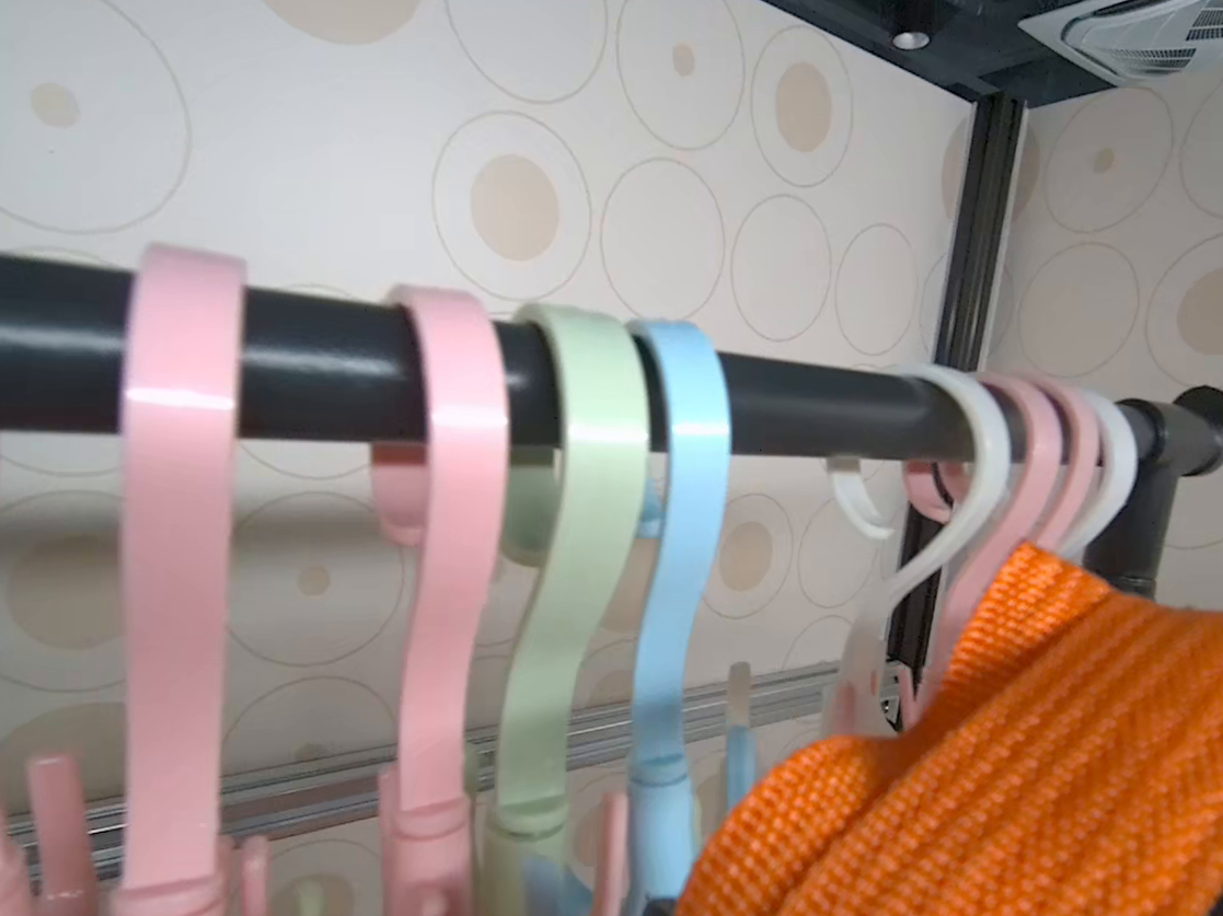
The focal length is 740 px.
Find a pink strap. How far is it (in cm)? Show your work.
Pixel: (180, 322)
Edge pixels: (157, 885), (187, 250)
Size in the image = √((187 − 157)² + (885 − 250)²) = 636 px
True size ≈ 7.1 cm
Distance from the camera = focal length × true size / size in the image = 740 × 7.1 / 636 = 8.3 cm
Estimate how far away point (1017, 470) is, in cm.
17.7
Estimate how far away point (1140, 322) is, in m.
0.583
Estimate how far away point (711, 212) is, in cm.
54.2
